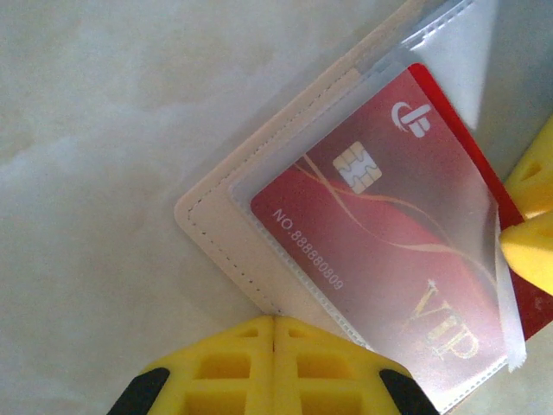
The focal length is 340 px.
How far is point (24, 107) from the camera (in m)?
0.073
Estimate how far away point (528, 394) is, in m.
0.121
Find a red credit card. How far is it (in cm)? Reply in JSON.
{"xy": [384, 212], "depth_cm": 8.8}
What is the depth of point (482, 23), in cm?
9.0
